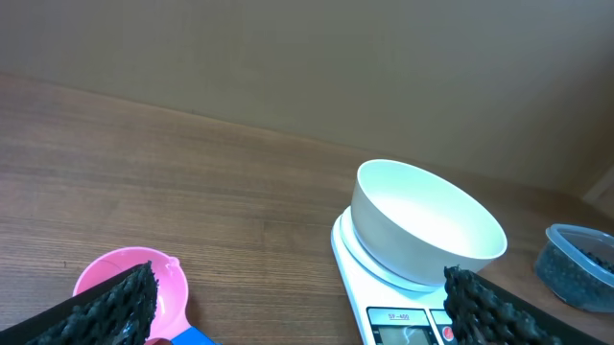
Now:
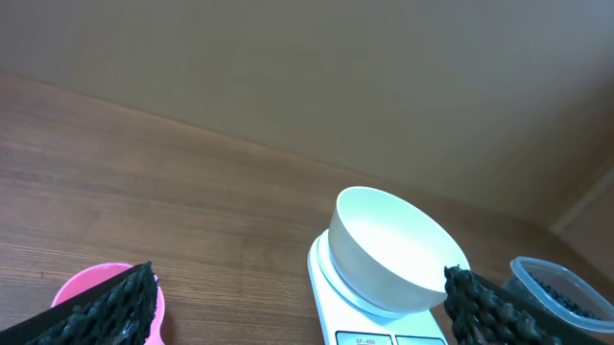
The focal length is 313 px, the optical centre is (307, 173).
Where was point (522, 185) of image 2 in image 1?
[550, 153]
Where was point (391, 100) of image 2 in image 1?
[405, 72]
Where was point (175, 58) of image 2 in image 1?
[180, 47]
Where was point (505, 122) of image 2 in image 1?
[528, 86]
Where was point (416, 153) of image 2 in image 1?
[435, 127]
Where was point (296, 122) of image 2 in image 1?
[308, 103]
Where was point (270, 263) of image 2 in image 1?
[292, 243]
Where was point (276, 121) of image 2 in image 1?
[288, 104]
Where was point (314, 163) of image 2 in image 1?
[329, 145]
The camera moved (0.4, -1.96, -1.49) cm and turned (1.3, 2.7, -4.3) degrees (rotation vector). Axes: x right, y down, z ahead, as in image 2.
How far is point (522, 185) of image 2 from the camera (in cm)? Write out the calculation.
Same point in image 1: (550, 153)
Lens distortion: small
Corrected for the turn = (550, 153) rotated by (-1.3, -2.7, 4.3) degrees = (528, 178)
Disparity in y = 178 - 185 = -7 px, too small to triangulate
Estimated depth: about 81.8 cm
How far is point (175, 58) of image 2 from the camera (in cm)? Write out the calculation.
Same point in image 1: (180, 47)
Lens distortion: small
Corrected for the turn = (180, 47) rotated by (-1.3, -2.7, 4.3) degrees = (174, 43)
Disparity in y = 43 - 58 = -15 px
Pixels from centre = 43 - 173 = -130 px
Depth = (focal length * move down - pixels from centre * move ahead) / disparity = (313 * (-1.96) - (-130) * (-1.49)) / (-15) = (-613.48 - 193.7) / (-15) = -807.18 / (-15) = 53.8 cm
